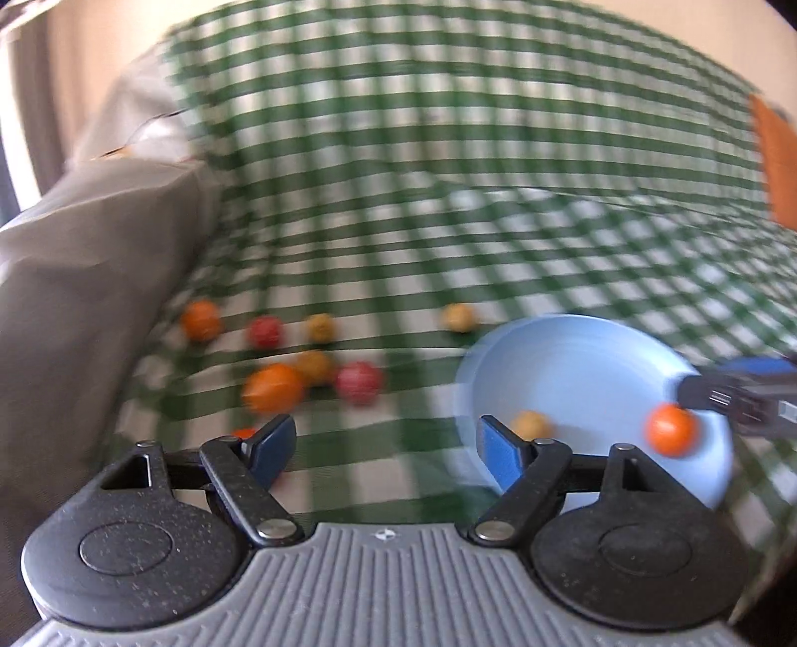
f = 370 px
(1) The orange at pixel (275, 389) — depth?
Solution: 23.1 centimetres
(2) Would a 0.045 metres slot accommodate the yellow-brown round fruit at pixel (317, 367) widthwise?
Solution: yep
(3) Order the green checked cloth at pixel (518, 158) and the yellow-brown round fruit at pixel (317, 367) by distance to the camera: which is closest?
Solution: the yellow-brown round fruit
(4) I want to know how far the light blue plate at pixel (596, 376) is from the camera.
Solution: 25.2 centimetres
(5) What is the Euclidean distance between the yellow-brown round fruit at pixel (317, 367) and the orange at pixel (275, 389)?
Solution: 3.8 centimetres
